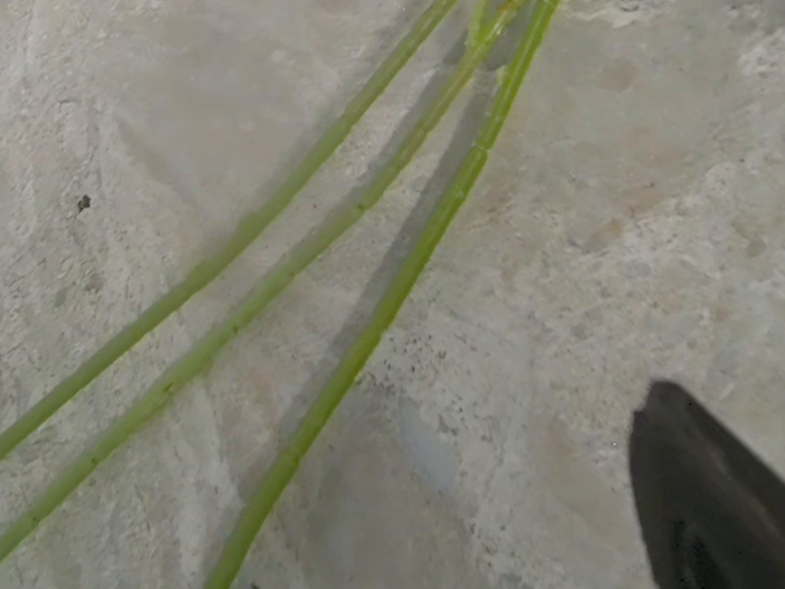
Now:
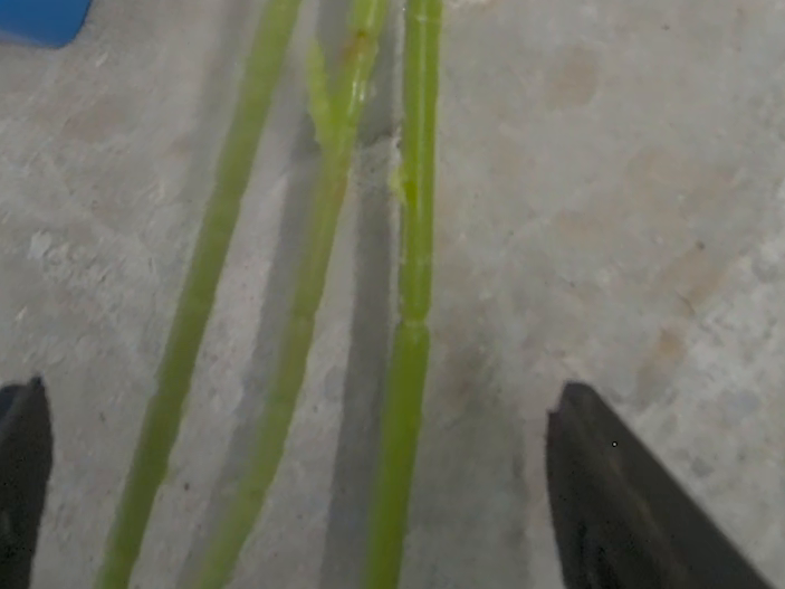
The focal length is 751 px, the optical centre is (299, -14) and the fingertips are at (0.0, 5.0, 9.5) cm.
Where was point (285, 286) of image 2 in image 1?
[410, 124]
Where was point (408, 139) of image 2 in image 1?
[511, 67]
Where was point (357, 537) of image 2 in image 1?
[401, 263]
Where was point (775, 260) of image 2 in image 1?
[689, 206]
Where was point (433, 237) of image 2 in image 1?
[504, 126]
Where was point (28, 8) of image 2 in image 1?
out of view
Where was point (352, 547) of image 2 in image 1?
[396, 267]
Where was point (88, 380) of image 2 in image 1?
[279, 133]
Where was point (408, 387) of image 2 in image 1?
[458, 198]
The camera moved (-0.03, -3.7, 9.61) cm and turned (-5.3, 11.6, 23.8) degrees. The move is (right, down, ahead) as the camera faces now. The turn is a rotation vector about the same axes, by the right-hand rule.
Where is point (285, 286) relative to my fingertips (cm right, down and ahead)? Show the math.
Same point in image 1: (410, 124)
Lens distortion: small
With the camera's turn undone = (410, 124) rotated by (5.3, -11.6, -23.8) degrees = (292, 29)
Disparity in y = 29 - 286 = -257 px
Pixels from centre = 29 - (-14) = 43 px
Depth = (focal length · move down - pixels from centre · move ahead) / disparity = (751 · (-3.7) - 43 · 9.61) / (-257) = (-2778.7 - 413.23) / (-257) = -3191.93 / (-257) = 12.4 cm
Right of the camera ≈ -0.2 cm
Down from the camera ≈ 4.6 cm
Offset = (right, down, depth) - fingertips = (-0.2, 4.6, 12.4) - (0.0, 5.0, 9.5) = (-0.2, -0.4, 2.9) cm
If I closed now, would that point be between the fingertips? no
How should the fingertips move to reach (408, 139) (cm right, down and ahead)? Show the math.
Same point in image 1: (511, 67)
Lens distortion: small
With the camera's turn undone = (511, 67) rotated by (5.3, -11.6, -23.8) degrees = (357, -61)
Disparity in y = -61 - 139 = -200 px
Pixels from centre = -61 - (-14) = -47 px
Depth = (focal length · move down - pixels from centre · move ahead) / disparity = (751 · (-3.7) - (-47) · 9.61) / (-200) = (-2778.7 - (-451.67)) / (-200) = -2327.03 / (-200) = 11.6 cm
Right of the camera ≈ 1.7 cm
Down from the camera ≈ 2.2 cm
Offset = (right, down, depth) - fingertips = (1.7, 2.2, 11.6) - (0.0, 5.0, 9.5) = (1.7, -2.8, 2.1) cm
If I closed now, would that point be between the fingertips? no
